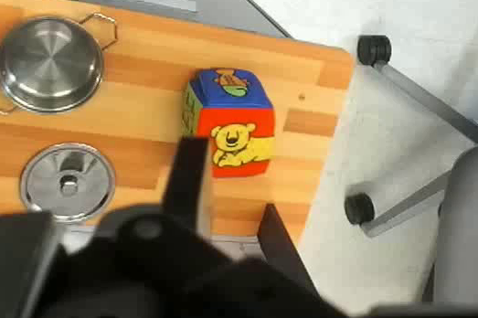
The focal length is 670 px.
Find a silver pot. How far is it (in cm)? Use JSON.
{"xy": [48, 58], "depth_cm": 62.9}
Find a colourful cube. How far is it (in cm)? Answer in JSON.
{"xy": [228, 115], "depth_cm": 61.9}
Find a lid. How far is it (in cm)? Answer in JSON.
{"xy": [69, 177], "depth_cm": 70.8}
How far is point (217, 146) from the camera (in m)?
0.63
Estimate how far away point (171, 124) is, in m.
0.72
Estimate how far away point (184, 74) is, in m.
0.71
